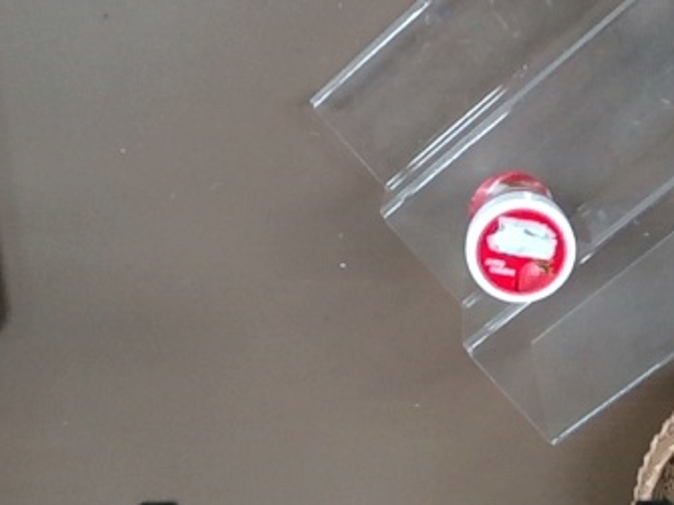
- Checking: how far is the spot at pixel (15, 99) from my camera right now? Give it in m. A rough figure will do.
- ~0.58 metres
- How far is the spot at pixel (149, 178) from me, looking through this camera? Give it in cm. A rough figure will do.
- ~58 centimetres
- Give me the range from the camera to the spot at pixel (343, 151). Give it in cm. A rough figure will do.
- ~55 centimetres
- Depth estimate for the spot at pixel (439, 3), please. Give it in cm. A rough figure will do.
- ~51 centimetres
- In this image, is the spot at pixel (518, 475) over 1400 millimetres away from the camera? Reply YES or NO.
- NO
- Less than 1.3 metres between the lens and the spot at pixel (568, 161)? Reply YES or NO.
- YES
